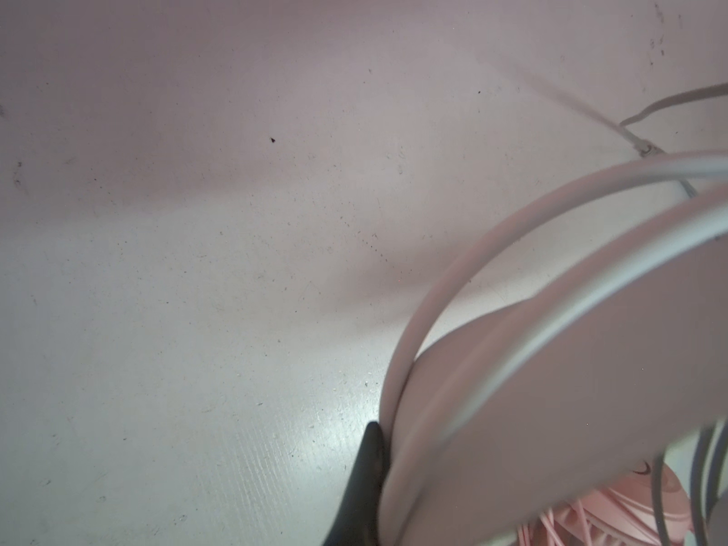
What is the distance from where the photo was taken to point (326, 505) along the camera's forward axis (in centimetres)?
22.6

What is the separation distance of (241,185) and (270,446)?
0.16m

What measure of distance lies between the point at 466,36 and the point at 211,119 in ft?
0.59

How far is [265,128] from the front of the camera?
7.55 inches

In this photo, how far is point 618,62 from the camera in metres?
0.24

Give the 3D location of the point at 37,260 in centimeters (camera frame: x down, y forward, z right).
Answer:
(-0.6, 17.6, -17.2)

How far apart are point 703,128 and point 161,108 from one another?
457 mm

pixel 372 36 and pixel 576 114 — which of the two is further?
pixel 576 114

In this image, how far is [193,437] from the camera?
0.20 meters

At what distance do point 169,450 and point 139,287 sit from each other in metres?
0.10

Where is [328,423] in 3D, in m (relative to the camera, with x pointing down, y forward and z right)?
(0.099, 0.220, -0.024)

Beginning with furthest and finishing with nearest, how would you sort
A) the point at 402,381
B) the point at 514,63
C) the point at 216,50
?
1. the point at 514,63
2. the point at 216,50
3. the point at 402,381

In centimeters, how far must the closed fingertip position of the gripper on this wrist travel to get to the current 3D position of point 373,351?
12.7

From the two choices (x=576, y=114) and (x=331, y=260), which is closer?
(x=331, y=260)

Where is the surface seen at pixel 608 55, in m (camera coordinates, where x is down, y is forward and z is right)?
(-0.172, 0.239, 0.207)

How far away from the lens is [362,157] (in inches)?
8.11

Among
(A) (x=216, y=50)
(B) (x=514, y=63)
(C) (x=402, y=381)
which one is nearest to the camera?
(C) (x=402, y=381)

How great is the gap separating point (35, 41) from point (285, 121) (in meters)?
0.12

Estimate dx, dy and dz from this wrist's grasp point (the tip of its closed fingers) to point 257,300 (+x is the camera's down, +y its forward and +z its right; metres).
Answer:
(-0.033, 0.107, -0.074)

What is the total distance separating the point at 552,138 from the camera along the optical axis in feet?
0.77

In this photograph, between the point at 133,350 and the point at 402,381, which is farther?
the point at 133,350

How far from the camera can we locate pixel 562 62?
230mm

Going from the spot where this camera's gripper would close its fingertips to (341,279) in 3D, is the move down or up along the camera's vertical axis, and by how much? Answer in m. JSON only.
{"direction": "up", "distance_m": 0.045}

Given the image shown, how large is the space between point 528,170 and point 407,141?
10.4cm

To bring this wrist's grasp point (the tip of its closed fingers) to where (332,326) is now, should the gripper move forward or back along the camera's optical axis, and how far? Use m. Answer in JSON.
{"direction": "forward", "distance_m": 0.119}

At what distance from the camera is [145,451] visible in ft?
0.65

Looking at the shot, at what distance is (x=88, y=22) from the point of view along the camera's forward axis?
0.17 metres
